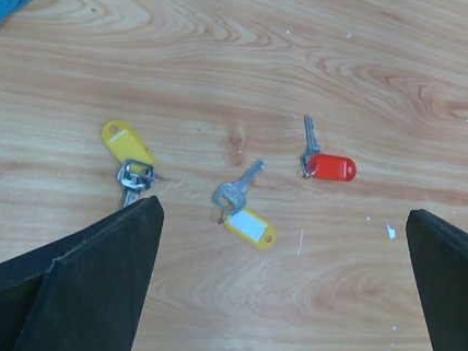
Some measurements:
To carry something from the red-tagged key located at 318,165 over to the yellow-tagged key located at 244,223, which direction in the camera image does the arm travel, left or right?
Answer: Left
Measuring in pixels up from the bottom edge of the photo, is the yellow tag located at 121,139 at a greater height than the yellow-tagged key located at 244,223?
Answer: Yes
Should a gripper that must stay clear of the red-tagged key located at 318,165 avoid moving right from the yellow-tagged key located at 244,223, as seen by the camera?
Answer: Yes
With scissors working up from the picture's bottom, which of the red-tagged key located at 318,165 or the yellow-tagged key located at 244,223 do they reach first?
Answer: The yellow-tagged key
If the gripper was sweeping rightward in the camera view to line up with the yellow tag located at 121,139 and stopped now, which describes its error, overshot or stopped short?
Answer: Overshot
If this picture were projected onto a translucent screen, which side would the yellow tag located at 121,139 be on for someone watching from behind it: left or right?
Answer: Right
